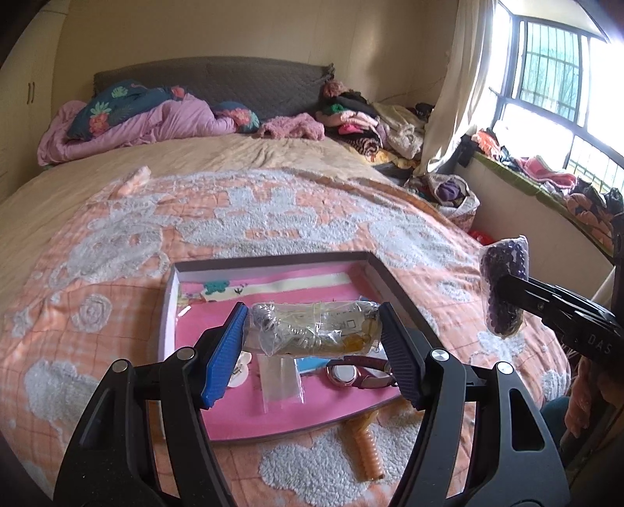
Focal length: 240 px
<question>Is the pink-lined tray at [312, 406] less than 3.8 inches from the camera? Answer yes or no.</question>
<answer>no</answer>
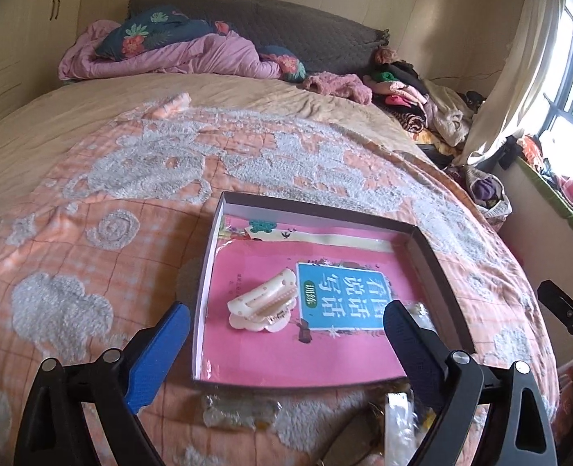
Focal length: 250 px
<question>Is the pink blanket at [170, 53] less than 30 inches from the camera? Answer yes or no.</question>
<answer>no</answer>
